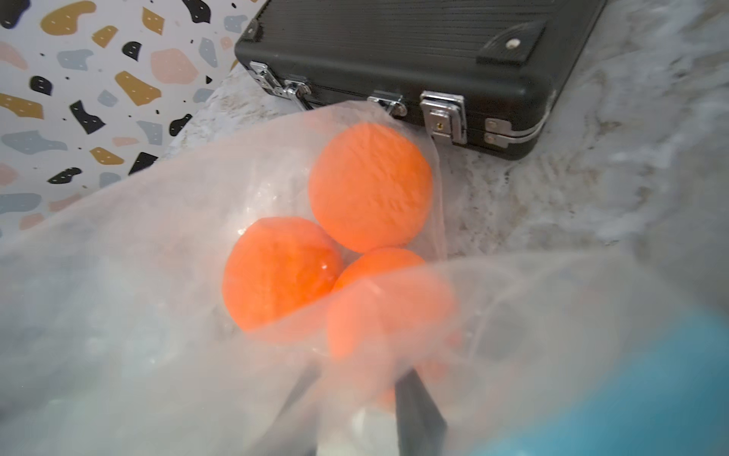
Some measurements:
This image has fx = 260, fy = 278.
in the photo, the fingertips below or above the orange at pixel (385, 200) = below
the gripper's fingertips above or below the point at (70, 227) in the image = below
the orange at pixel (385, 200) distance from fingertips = 8.5 cm
